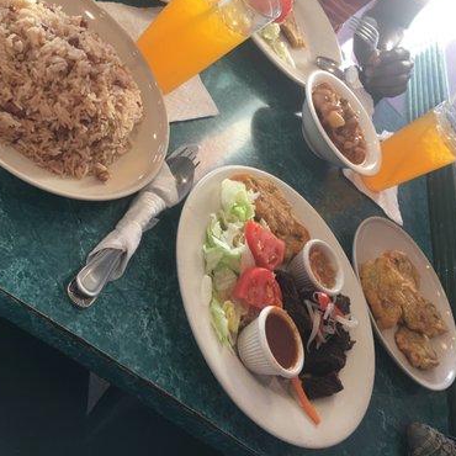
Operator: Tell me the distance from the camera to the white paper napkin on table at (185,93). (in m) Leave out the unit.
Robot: 0.930
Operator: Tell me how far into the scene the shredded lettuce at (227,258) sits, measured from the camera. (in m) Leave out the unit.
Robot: 0.804
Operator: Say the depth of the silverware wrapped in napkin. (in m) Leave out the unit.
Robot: 0.743
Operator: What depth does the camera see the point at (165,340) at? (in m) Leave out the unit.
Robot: 0.742
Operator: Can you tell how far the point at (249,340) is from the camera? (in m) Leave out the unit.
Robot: 0.763
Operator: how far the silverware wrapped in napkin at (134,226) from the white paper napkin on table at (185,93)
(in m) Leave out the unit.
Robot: 0.242
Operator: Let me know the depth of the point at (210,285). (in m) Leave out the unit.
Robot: 0.784
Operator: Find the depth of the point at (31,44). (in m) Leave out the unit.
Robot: 0.740
